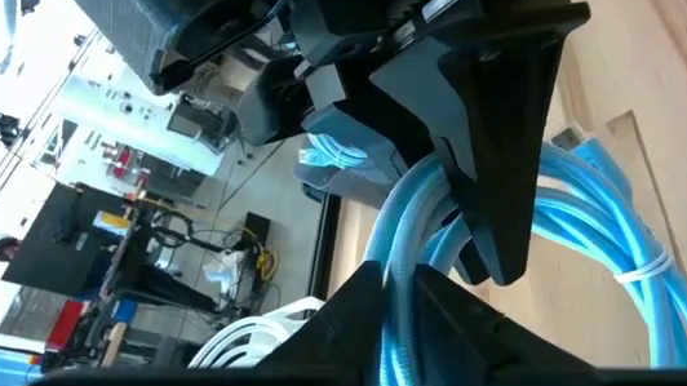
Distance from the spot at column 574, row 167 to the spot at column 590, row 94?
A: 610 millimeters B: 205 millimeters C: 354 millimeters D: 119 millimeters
B
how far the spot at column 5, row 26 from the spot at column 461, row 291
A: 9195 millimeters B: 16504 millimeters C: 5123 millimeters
C
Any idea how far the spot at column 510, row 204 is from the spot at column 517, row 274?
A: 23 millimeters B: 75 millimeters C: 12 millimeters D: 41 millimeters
A
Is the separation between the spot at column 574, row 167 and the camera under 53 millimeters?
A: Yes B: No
B
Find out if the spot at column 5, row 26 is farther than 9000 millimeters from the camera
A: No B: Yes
A
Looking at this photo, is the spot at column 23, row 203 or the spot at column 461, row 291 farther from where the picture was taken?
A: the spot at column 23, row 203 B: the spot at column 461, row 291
A
